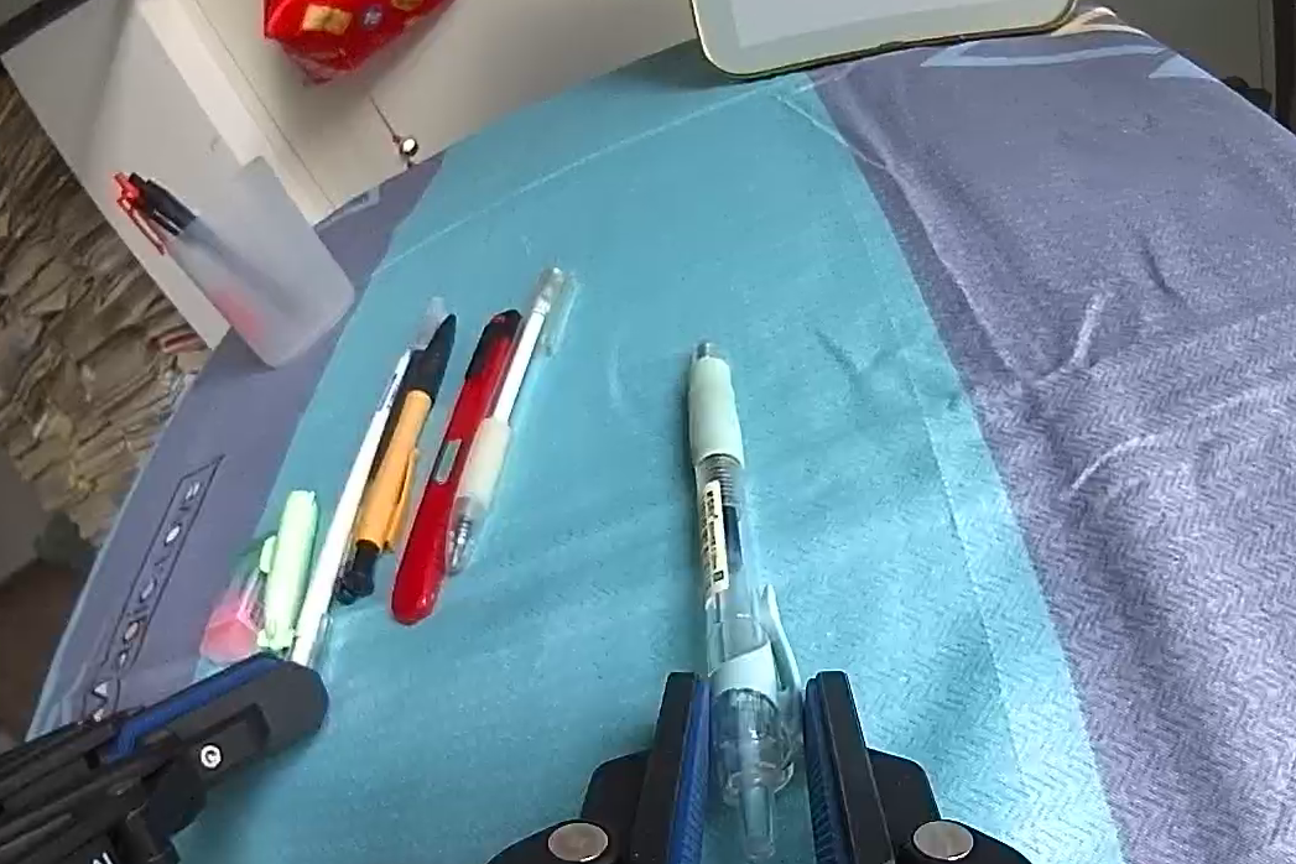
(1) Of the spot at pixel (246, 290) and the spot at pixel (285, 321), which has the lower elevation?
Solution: spot at pixel (285, 321)
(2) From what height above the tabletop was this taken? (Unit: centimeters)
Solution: 12.2
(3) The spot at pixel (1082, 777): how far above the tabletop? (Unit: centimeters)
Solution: 0.0
